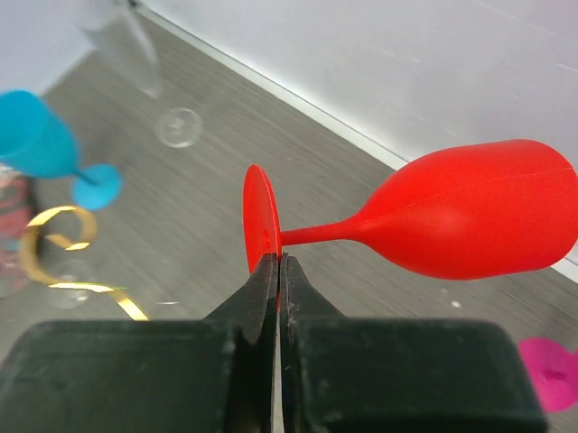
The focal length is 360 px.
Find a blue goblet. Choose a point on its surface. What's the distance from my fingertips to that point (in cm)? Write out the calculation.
Where the fingertips would meet: pixel (278, 263), depth ~ 14.9 cm
Blue goblet: pixel (39, 146), depth ~ 37.3 cm
Forward = object depth - fingertip depth = 37.3 - 14.9 = 22.4 cm
Right of the fingertips ~ -25.8 cm
Down from the fingertips ~ -9.7 cm
Distance = sqrt(forward**2 + right**2 + down**2) = sqrt(22.4**2 + (-25.8)**2 + (-9.7)**2) = 35.5 cm
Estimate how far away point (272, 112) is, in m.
0.54
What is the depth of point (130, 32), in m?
0.62
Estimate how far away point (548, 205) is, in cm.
12.0
